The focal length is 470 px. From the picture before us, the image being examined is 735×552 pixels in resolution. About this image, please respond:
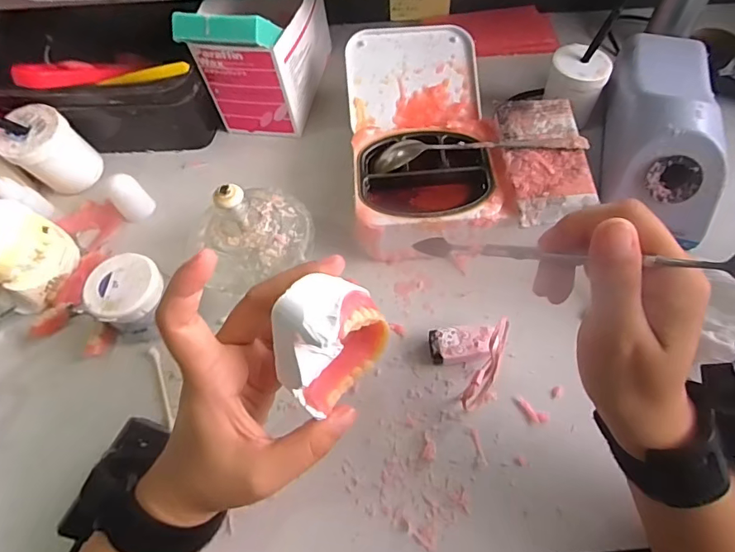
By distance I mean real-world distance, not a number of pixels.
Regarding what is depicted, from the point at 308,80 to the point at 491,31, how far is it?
0.234m

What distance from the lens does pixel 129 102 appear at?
1.426ft

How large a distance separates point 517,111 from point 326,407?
28.5 cm

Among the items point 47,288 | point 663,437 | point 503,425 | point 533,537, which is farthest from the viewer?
point 47,288

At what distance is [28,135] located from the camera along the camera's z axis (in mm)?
425

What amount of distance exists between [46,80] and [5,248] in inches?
5.80

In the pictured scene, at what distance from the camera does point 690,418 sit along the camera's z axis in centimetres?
20.8

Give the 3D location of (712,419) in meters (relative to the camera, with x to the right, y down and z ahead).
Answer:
(0.164, 0.068, 0.211)

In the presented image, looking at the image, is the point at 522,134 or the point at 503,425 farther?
the point at 522,134

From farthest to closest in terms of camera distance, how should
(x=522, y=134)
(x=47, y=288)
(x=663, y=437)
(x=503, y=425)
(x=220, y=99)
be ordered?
(x=220, y=99), (x=47, y=288), (x=522, y=134), (x=503, y=425), (x=663, y=437)

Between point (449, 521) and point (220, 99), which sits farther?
point (220, 99)

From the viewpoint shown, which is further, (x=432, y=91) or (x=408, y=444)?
(x=432, y=91)

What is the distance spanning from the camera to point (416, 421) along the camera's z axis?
1.101 feet

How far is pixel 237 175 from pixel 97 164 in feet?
0.436

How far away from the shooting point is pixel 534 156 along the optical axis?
359mm

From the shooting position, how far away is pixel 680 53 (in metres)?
0.397

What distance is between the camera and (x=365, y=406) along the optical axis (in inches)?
13.64

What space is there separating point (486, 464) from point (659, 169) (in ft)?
0.832

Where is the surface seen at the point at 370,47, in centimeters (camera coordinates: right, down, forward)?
(0.5, -21.9, 43.6)

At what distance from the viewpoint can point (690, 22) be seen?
0.452m

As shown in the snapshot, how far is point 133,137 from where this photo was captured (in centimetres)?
49.5

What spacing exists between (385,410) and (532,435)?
10.4 centimetres

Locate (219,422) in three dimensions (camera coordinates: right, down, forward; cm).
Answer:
(-7.0, 7.0, 24.2)
